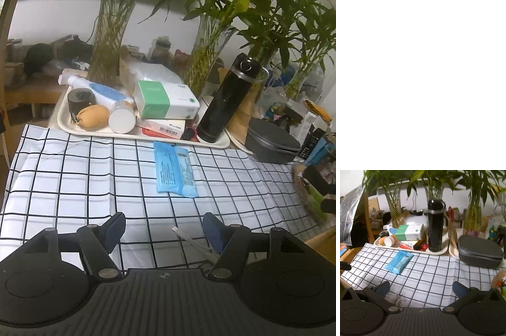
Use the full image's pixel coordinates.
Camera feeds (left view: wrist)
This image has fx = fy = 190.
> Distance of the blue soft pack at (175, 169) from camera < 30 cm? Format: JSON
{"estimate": false}
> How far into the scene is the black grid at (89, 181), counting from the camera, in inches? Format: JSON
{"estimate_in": 11.5}
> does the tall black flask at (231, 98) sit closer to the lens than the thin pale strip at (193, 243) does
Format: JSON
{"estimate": false}
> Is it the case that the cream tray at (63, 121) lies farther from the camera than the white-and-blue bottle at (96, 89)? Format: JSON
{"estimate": false}
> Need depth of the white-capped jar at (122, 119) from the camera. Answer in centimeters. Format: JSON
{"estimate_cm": 35.5}
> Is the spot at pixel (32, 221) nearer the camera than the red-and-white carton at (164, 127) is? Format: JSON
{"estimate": true}
